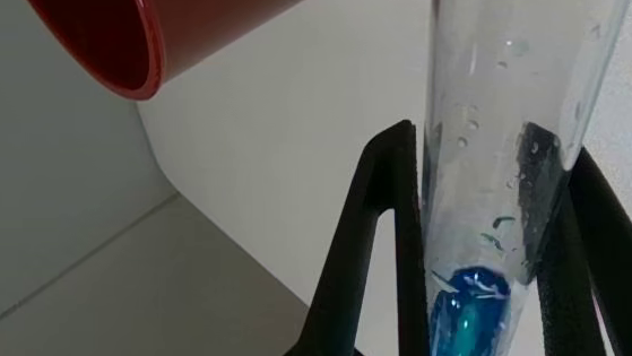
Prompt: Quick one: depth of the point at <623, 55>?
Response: I'd estimate 18.4 cm.

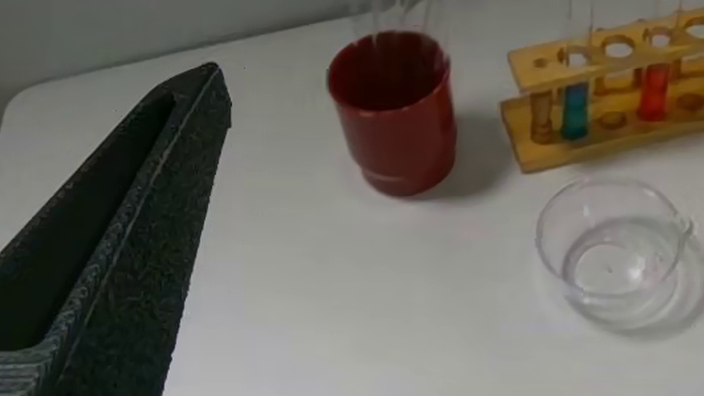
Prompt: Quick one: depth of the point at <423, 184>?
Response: I'd estimate 59.4 cm.

